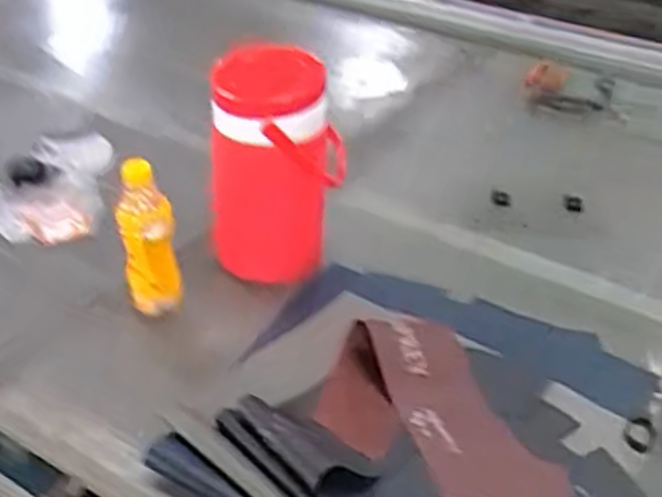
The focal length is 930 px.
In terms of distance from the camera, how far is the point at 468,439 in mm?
901

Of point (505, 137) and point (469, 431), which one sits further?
point (505, 137)

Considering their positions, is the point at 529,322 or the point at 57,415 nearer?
the point at 57,415

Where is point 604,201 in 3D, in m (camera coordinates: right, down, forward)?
(0.378, -0.064, 1.318)

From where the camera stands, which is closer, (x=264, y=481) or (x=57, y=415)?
(x=264, y=481)

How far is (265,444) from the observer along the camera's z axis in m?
0.83

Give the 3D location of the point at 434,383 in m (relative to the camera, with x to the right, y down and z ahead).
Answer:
(0.105, 0.137, 0.950)

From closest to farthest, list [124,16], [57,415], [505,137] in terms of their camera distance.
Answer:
[57,415] → [505,137] → [124,16]

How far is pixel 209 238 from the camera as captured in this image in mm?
1109

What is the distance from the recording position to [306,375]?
37.53 inches

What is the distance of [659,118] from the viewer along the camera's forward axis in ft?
4.79

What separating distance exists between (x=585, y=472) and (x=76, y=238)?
0.67 metres

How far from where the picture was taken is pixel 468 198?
4.385ft

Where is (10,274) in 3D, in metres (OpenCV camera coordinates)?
(-0.380, 0.030, 1.083)

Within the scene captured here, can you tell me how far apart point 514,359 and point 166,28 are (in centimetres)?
112.0

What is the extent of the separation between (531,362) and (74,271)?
53.6 cm

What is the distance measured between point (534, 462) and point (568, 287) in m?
0.30

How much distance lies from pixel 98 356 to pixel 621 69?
38.08 inches

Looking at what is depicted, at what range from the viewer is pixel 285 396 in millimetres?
926

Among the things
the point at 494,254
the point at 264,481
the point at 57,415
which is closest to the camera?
the point at 264,481

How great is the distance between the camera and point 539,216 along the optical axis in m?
1.28

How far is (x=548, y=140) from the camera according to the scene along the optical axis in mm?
1429

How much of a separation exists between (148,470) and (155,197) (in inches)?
11.39
